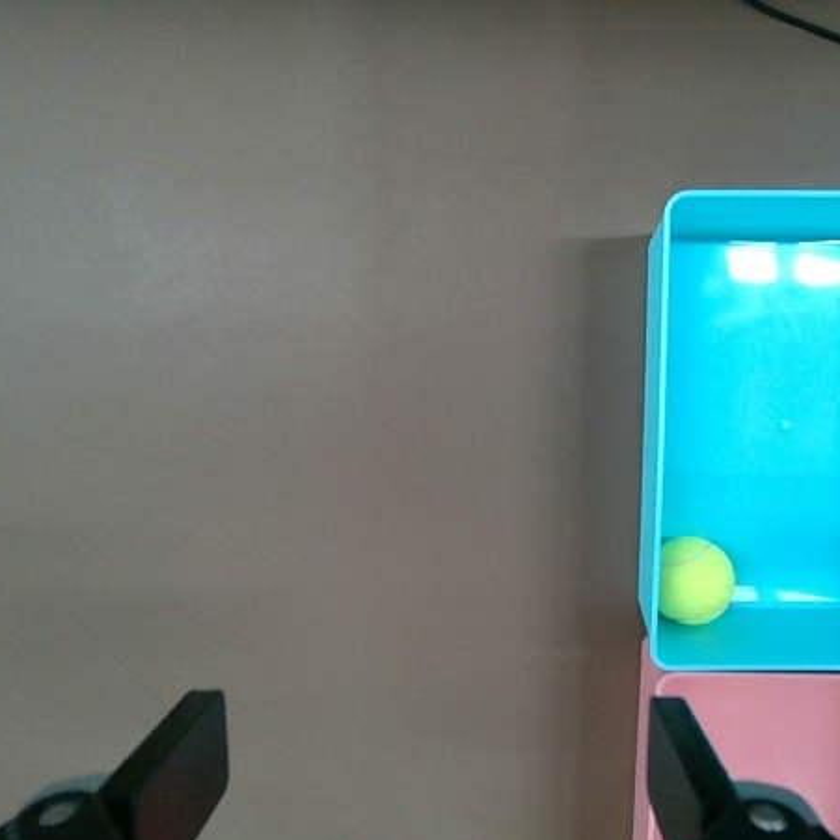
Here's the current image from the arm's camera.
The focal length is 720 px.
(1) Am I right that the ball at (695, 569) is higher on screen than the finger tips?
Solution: yes
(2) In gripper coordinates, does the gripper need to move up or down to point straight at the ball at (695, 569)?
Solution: down
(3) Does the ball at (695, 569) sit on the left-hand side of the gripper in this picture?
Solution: no
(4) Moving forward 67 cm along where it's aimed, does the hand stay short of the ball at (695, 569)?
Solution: no
